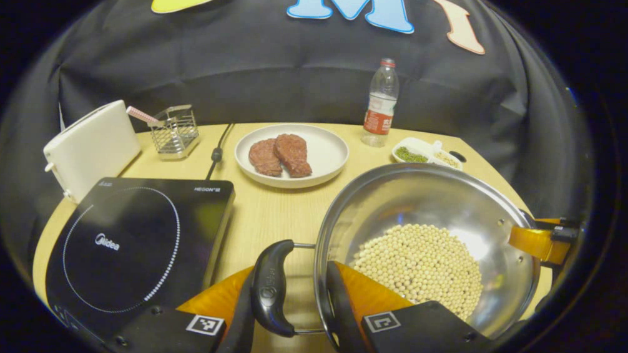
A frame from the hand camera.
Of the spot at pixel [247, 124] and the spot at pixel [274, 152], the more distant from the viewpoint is the spot at pixel [247, 124].
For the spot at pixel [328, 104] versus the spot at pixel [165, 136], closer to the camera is the spot at pixel [165, 136].
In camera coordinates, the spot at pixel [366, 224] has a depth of 20.6 cm.
